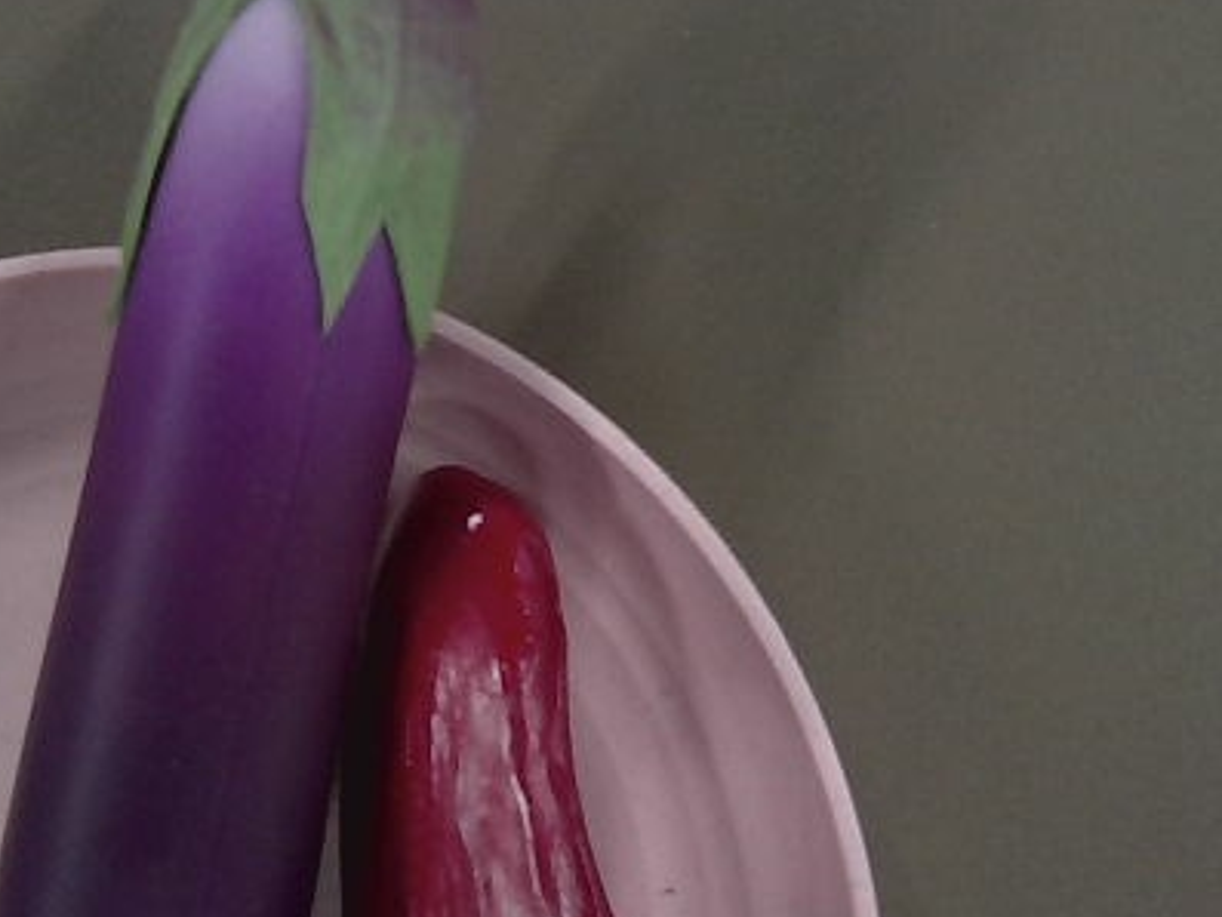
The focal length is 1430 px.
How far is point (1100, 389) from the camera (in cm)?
21.6
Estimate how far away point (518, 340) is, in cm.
22.2
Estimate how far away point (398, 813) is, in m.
0.18
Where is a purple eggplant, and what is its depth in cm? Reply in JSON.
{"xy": [297, 183], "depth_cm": 16.1}
